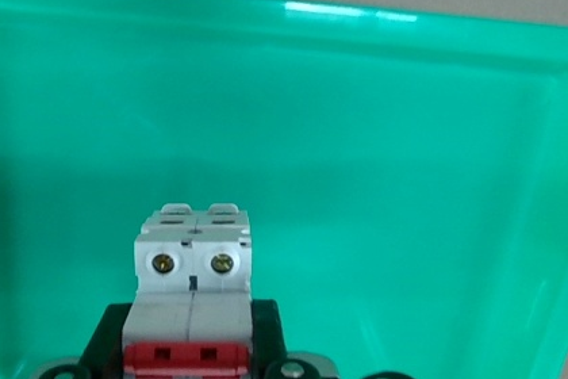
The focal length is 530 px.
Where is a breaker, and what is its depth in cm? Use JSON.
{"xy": [187, 332], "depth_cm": 14.1}
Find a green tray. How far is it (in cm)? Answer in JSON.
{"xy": [428, 167], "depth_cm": 26.7}
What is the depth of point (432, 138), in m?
0.262
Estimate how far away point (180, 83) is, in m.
0.255
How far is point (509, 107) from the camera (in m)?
0.256
